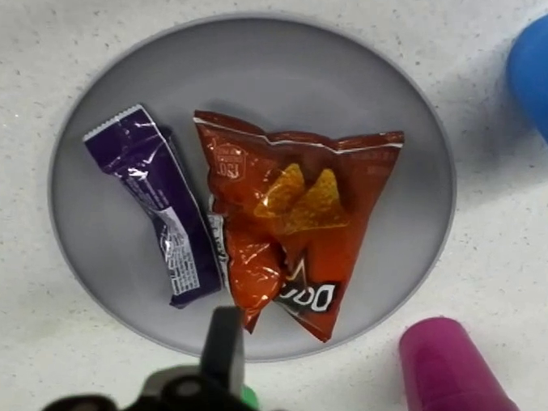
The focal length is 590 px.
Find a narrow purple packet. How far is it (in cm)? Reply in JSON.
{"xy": [129, 146], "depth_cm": 34.3}
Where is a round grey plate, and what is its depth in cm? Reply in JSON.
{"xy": [269, 69], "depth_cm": 34.6}
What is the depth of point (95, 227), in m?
0.398
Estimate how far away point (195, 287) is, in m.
0.403
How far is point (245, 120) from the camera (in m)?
0.363
